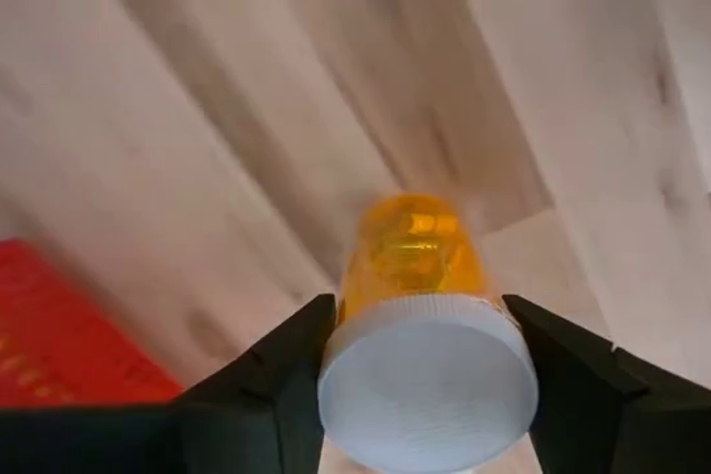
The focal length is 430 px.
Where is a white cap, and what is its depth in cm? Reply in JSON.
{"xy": [427, 382], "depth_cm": 7.8}
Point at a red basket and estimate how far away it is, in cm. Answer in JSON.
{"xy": [44, 354], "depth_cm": 15.4}
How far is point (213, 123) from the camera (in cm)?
14.2
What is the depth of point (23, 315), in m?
0.155
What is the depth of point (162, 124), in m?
0.143
